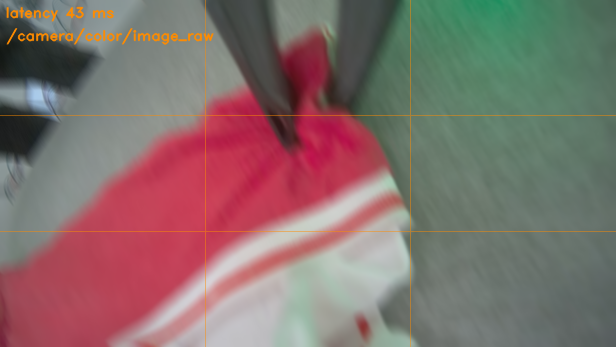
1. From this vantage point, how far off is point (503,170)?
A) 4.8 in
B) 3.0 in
B
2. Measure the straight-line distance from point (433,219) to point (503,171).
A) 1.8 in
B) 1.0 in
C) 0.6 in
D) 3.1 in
B
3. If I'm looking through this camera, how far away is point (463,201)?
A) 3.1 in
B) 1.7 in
A
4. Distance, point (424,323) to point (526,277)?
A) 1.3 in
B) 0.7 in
A
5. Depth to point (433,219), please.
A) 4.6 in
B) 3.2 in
B
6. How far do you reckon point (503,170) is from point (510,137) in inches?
0.4 in
